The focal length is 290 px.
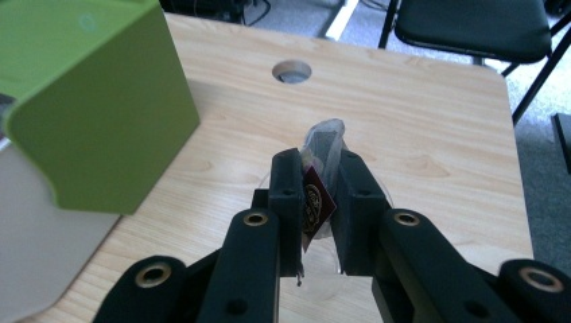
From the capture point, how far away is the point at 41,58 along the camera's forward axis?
0.18m

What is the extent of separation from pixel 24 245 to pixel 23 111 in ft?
0.27

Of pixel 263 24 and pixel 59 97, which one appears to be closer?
pixel 59 97

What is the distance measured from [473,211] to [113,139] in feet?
0.95

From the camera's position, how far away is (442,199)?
25.2cm

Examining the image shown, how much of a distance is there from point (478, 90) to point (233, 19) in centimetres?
152.4

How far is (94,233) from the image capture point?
222 millimetres

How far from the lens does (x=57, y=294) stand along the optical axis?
0.675 ft

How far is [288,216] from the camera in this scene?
0.255 ft

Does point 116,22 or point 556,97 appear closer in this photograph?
point 116,22

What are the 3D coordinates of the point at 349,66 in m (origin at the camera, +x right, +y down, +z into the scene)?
(0.082, -0.120, 0.371)

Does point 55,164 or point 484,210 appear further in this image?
point 484,210

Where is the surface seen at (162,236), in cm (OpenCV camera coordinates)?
(-10.0, 6.1, 23.8)

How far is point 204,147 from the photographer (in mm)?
296

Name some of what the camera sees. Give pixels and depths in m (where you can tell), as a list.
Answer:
- small clear packet (325, 139)
- green lid (94, 101): 0.187 m

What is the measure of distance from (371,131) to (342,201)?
0.766 feet

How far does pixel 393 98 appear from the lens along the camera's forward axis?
33.2 centimetres

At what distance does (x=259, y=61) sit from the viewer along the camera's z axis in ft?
1.26
